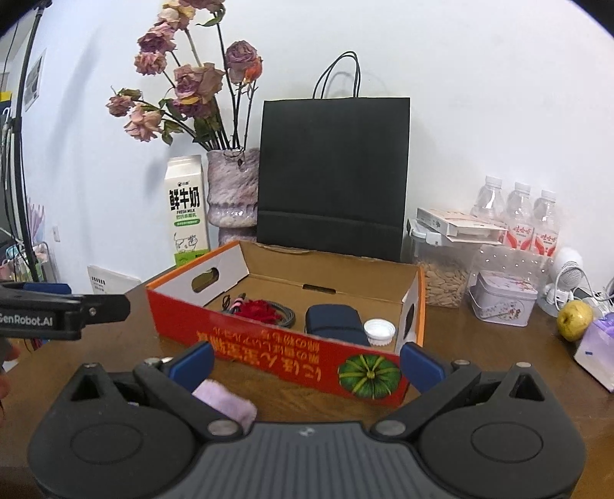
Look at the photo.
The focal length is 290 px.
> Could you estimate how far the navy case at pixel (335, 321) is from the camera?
About 34.8 centimetres
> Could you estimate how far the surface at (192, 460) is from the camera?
About 4.4 centimetres
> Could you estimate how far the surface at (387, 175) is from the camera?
About 39.2 centimetres
